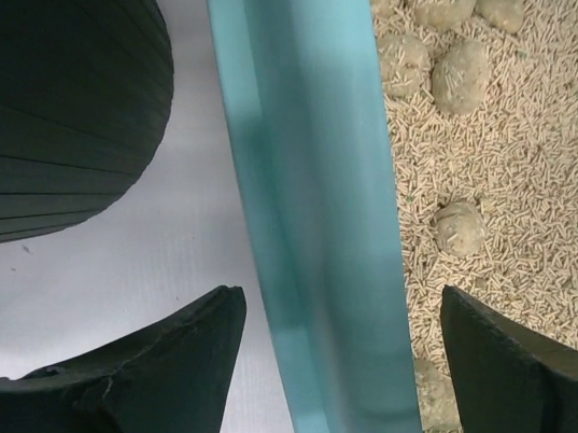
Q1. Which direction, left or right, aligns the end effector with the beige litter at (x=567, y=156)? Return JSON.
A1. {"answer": "right"}

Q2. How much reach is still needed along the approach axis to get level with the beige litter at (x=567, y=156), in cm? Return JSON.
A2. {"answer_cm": 11}

